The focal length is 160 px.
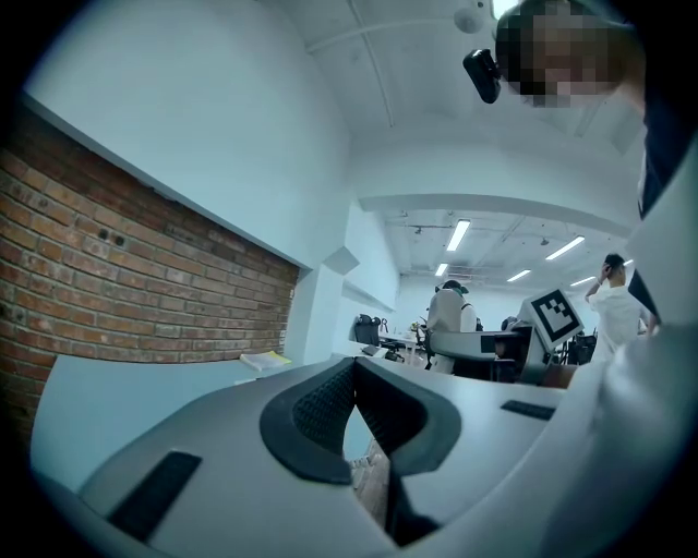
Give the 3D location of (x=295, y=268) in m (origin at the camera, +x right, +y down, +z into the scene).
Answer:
(-0.434, -0.054, 1.241)

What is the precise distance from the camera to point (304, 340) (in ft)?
3.64

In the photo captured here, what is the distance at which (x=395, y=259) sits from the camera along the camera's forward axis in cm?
495.9

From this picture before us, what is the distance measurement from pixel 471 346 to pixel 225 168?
95.2cm

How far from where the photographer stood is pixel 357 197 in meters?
1.42

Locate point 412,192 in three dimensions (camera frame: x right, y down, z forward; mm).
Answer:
(518, -699, 1253)

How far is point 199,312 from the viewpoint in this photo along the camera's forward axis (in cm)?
60.6

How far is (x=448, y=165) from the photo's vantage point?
3.922 feet

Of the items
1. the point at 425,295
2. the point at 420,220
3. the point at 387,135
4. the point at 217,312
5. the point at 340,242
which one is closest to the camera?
the point at 217,312

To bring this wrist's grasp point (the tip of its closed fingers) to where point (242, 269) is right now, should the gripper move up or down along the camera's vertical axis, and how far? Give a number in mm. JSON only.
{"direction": "up", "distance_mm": 86}

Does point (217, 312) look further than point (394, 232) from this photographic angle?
No

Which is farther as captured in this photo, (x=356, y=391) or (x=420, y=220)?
(x=420, y=220)

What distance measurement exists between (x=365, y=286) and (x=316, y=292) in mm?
1326

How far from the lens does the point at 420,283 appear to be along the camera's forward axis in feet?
18.65

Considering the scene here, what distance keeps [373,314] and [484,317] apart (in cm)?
427.0

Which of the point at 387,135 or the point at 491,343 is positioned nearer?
the point at 491,343

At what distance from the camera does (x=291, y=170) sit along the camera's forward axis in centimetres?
91.7

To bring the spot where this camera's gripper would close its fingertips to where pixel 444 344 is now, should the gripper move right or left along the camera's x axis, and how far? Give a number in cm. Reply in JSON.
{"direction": "right", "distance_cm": 10.2}

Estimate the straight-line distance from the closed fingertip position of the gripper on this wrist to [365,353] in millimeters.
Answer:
1633

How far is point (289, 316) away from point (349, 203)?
1.02 meters

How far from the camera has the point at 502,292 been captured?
4.65 metres

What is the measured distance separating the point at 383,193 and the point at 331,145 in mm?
678

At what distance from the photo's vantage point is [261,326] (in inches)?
37.90

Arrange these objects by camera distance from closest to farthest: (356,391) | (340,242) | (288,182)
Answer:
(356,391)
(288,182)
(340,242)

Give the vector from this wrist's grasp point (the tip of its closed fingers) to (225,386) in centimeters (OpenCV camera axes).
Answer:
(-51.9, 39.8, 39.0)

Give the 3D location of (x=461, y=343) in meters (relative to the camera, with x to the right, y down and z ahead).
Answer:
(0.125, 0.077, 0.158)

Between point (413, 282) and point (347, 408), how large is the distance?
20.095ft
